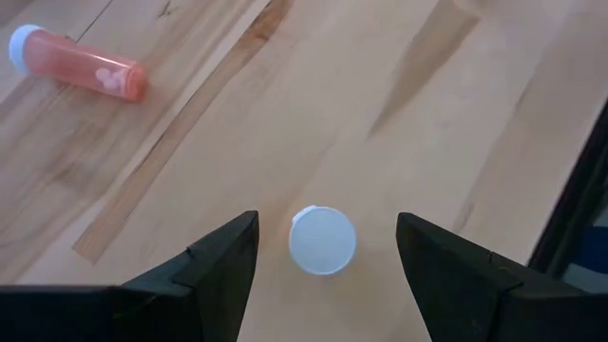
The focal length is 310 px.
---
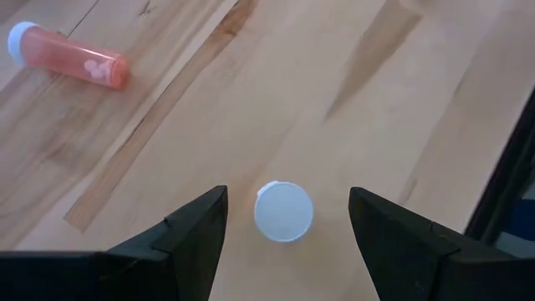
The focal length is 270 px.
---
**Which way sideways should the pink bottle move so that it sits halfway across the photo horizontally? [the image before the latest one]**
right

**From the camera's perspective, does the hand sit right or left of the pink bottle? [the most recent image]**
right

